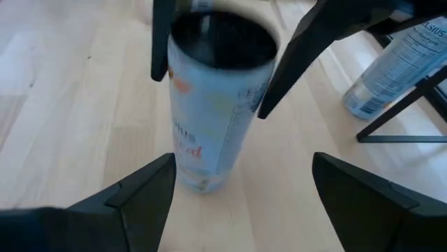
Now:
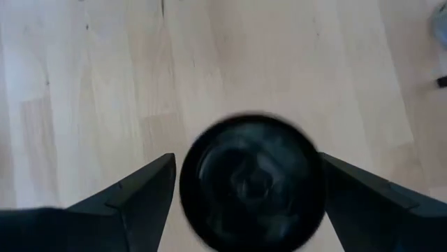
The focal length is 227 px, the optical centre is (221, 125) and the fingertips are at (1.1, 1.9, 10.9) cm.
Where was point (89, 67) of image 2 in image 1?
[78, 82]
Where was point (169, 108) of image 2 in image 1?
[143, 124]
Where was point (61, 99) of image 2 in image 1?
[39, 99]
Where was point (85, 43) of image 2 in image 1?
[81, 67]
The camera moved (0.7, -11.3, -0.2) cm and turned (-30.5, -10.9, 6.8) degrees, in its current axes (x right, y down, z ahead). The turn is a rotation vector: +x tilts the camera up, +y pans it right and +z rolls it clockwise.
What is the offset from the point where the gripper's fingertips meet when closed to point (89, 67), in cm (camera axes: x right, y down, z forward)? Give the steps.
In image 1: (78, 82)
Lens distortion: small
Without the rotation = (78, 82) rotated by (30.5, 10.9, -6.8) degrees = (94, -38)
Parallax in y = -38 − 67 = -105 px
Pixels from centre = -38 − 125 = -163 px
Depth = (focal length × move down − pixels from centre × move ahead) / parallax = (227 × (-11.3) − (-163) × (-0.2)) / (-105) = (-2565.1 − 32.6) / (-105) = -2597.7 / (-105) = 24.7 cm
Right of the camera ≈ -14.5 cm
Down from the camera ≈ -6.4 cm
From the fingertips = (right, down, depth) − fingertips = (-14.5, -6.4, 24.7) − (1.1, 1.9, 10.9) = (-15.6, -8.3, 13.8) cm
Is that point where the fingertips would close? no
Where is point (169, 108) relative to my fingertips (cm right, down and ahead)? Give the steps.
In image 1: (143, 124)
Lens distortion: small
Without the rotation = (143, 124) rotated by (30.5, 10.9, -6.8) degrees = (175, 2)
Parallax in y = 2 − 108 = -106 px
Pixels from centre = 2 − 125 = -123 px
Depth = (focal length × move down − pixels from centre × move ahead) / parallax = (227 × (-11.3) − (-123) × (-0.2)) / (-106) = (-2565.1 − 24.6) / (-106) = -2589.7 / (-106) = 24.4 cm
Right of the camera = (x − centre x) × depth / focal length = (169 − 221) × 24.4 / 227 = -5.6 cm
Down from the camera = (y − centre y) × depth / focal length = (108 − 125) × 24.4 / 227 = -1.8 cm
From the fingertips = (right, down, depth) − fingertips = (-5.6, -1.8, 24.4) − (1.1, 1.9, 10.9) = (-6.7, -3.7, 13.5) cm
Is that point where the fingertips would close? no
